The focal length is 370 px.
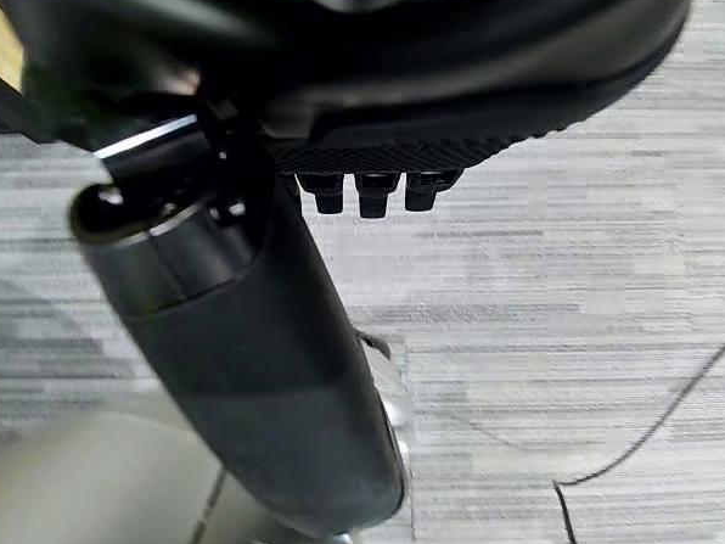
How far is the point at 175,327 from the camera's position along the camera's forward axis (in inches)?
2.34

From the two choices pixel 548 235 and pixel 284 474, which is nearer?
pixel 284 474

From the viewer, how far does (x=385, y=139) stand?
0.07 metres

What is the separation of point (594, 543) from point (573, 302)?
390mm

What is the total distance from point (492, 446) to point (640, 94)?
0.69 m

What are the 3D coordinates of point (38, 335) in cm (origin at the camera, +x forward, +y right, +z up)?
(62.5, -57.0, -11.1)

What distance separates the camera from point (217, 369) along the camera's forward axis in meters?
0.07

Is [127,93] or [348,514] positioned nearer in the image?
[127,93]

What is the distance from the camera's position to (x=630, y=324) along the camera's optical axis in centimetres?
63.7

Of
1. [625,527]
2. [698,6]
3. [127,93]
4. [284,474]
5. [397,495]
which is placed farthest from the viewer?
[698,6]

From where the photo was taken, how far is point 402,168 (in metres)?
0.08

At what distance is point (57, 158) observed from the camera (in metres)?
0.68

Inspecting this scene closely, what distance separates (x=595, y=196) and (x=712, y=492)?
53.2cm

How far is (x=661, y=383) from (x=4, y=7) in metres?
0.83

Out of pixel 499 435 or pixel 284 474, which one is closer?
pixel 284 474

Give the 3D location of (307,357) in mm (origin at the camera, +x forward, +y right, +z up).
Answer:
(70, -11, -16)

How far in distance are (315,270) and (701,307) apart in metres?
0.82

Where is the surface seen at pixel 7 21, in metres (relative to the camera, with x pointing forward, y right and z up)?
(0.050, -0.049, 0.035)

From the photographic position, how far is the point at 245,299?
60mm

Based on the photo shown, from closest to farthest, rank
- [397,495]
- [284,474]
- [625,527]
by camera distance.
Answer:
[284,474]
[397,495]
[625,527]

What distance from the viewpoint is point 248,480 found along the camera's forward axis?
0.267 feet

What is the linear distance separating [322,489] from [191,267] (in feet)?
0.22

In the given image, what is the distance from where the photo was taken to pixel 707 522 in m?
0.59
